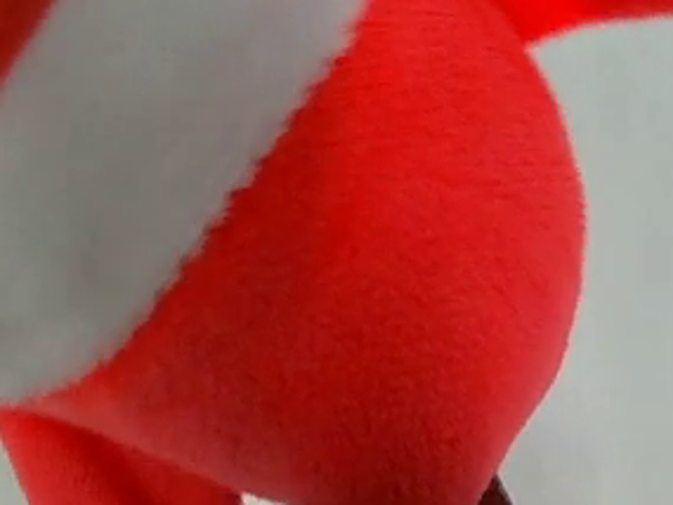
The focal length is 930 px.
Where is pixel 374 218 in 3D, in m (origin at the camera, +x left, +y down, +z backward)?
(-0.004, -0.003, -0.088)

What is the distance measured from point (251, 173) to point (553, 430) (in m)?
0.315

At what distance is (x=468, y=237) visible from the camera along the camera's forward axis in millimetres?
90

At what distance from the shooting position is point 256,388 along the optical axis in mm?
90

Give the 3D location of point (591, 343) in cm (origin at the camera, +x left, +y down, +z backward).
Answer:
(-10.9, 3.9, -38.6)

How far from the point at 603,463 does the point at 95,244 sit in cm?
33.0

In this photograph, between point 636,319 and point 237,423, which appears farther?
point 636,319

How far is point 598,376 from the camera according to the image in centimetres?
38.3

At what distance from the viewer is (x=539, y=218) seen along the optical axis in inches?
3.70

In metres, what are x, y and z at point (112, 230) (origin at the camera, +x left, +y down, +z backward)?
(0.019, -0.002, -0.084)

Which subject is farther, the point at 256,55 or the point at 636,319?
the point at 636,319

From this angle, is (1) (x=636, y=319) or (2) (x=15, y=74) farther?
(1) (x=636, y=319)

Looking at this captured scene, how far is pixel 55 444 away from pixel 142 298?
0.040 metres

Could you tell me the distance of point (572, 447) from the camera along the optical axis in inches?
14.70

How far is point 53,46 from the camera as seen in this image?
7.5 cm

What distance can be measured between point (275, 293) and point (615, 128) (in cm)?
35.8

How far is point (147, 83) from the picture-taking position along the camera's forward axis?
0.079 meters

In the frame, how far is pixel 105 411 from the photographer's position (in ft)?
0.310

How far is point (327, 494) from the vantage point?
3.69 inches

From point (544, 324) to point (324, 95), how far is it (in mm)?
34

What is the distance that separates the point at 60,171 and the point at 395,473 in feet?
0.139
